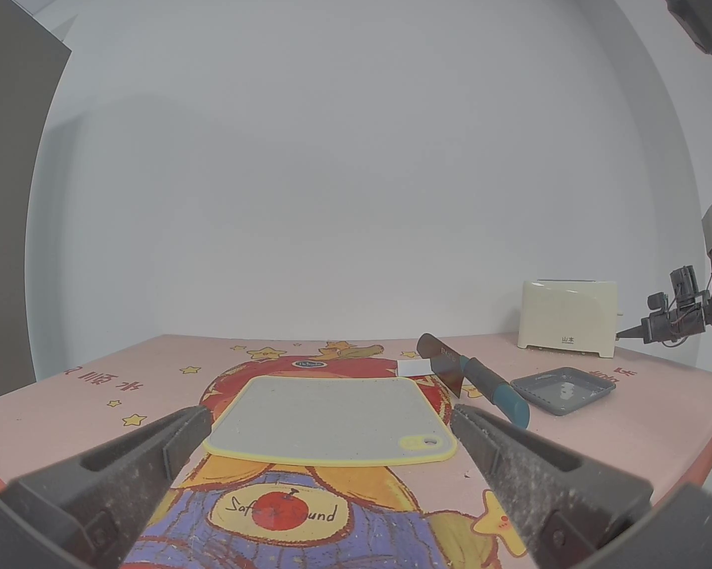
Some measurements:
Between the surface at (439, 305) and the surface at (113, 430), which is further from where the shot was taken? surface at (439, 305)
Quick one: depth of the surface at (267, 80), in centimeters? 61.6
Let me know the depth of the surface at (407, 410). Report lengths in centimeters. 30.4
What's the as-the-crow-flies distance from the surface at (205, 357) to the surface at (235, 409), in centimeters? 23.9
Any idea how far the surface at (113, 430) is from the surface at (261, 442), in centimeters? 17.2
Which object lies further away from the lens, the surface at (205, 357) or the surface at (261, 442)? surface at (205, 357)
